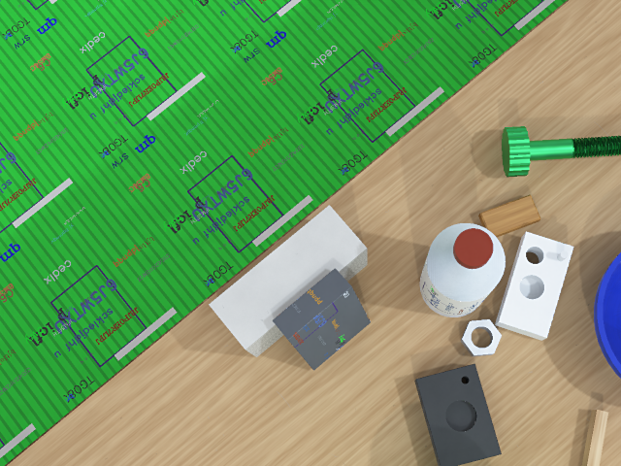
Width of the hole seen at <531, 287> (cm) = 2.3
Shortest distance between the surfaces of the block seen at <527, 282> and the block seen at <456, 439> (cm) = 4.5
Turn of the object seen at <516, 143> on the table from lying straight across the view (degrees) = 2
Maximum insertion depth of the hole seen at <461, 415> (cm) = 0.6
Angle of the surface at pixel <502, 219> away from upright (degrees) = 90
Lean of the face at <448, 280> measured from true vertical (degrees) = 28
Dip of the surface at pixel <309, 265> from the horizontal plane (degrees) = 0
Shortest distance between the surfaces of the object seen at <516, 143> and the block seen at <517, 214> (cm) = 1.8
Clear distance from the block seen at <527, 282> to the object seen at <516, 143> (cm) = 5.6
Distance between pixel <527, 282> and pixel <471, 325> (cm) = 7.0
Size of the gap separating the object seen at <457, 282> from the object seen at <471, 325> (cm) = 0.8
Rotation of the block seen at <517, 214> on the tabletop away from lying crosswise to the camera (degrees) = 20
